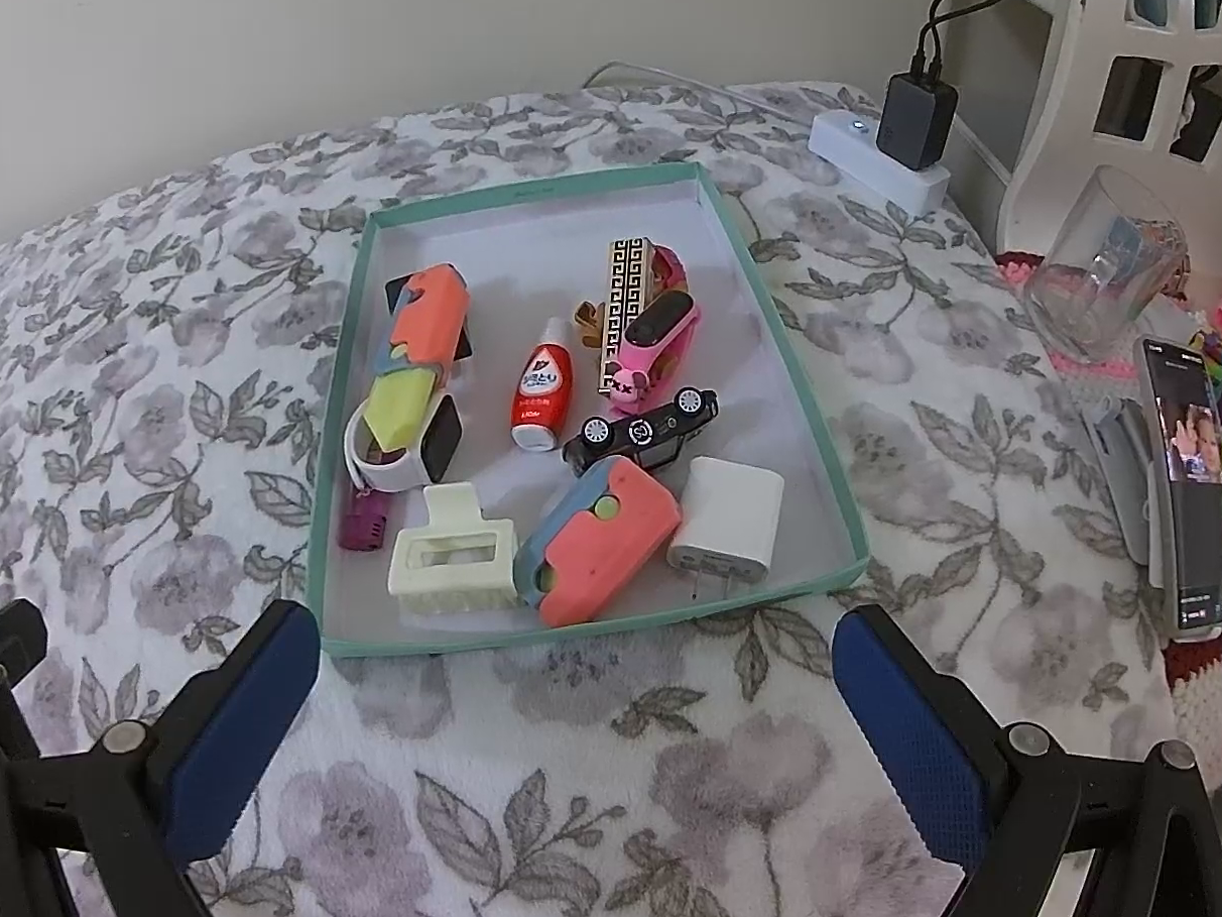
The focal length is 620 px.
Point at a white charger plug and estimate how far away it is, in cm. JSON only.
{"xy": [729, 521], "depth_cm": 23.8}
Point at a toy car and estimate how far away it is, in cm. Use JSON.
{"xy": [641, 432], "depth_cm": 26.3}
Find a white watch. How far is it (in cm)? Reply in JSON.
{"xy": [404, 463], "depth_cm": 26.5}
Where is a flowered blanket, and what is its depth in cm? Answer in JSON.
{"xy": [56, 420], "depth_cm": 35.8}
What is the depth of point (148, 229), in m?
0.506
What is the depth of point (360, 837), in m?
0.198
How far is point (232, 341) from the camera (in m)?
0.380
